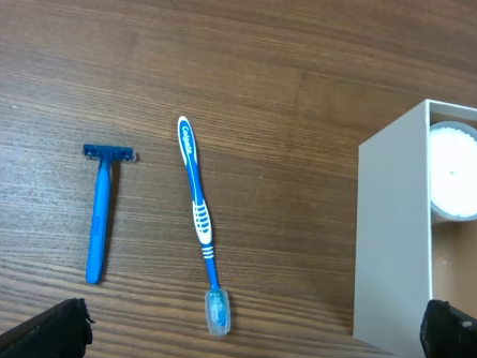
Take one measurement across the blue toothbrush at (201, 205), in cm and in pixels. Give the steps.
Physical span ≈ 18.4 cm
Opposite edges: (188, 120), (221, 335)
Apparent span = sqrt((221 - 188)^2 + (335 - 120)^2) = 218 px
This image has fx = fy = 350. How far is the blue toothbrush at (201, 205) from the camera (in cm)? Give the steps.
Distance from the camera = focal length * physical span / apparent span = 350 * 18.4 / 218 = 29.5 cm
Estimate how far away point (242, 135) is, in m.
0.327
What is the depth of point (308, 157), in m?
0.337
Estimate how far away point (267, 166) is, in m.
0.326
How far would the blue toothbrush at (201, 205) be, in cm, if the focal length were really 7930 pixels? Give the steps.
Distance from the camera = focal length * physical span / apparent span = 7930 * 18.4 / 218 = 669.3 cm
